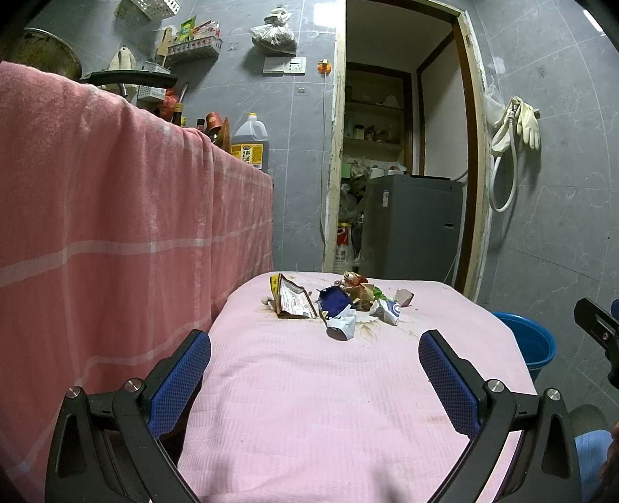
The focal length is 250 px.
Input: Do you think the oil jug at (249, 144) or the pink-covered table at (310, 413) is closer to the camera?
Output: the pink-covered table
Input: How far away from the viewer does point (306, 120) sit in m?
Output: 0.859 m
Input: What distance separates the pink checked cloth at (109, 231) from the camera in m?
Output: 0.138 m
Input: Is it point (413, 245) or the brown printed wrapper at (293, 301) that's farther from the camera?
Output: point (413, 245)
